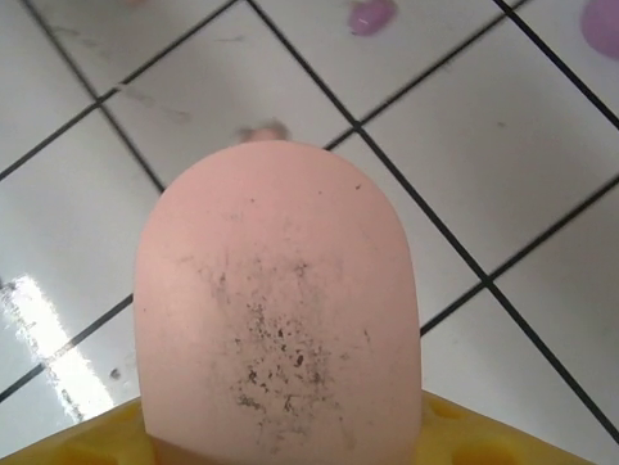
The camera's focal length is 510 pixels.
Operator: Looking at this photo, what's the depth of the spot at (257, 297), in inches? Roughly is fine.
Robot: 3 inches
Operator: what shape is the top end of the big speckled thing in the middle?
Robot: rounded, like a dome
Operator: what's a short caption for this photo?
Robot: smudged pink piece above a tiled surface
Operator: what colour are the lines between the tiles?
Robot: black
